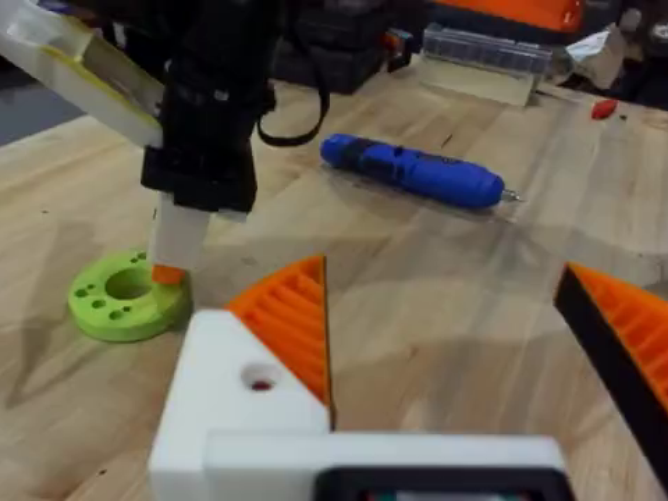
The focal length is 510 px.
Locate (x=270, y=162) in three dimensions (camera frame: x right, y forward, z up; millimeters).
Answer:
(-75, 602, 105)

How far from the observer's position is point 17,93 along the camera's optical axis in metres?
1.40

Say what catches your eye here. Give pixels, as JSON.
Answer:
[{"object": "clear plastic tray", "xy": [483, 63]}]

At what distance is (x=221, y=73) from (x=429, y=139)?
468 millimetres

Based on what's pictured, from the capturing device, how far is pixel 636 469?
317mm

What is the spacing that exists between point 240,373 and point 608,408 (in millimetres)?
307

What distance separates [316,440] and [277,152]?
1.744 feet

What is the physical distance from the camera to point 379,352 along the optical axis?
0.38 metres

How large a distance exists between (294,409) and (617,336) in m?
0.09

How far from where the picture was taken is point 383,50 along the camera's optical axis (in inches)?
34.51

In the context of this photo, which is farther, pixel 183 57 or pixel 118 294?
pixel 118 294

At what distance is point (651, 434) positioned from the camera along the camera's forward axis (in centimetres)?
12.8

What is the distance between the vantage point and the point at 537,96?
0.85 m

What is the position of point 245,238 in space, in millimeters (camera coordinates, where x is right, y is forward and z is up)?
(-83, 477, 11)

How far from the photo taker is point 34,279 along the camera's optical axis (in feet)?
1.35

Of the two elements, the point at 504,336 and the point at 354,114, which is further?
the point at 354,114

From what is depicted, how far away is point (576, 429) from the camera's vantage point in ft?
1.10

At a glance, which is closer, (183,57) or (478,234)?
(183,57)
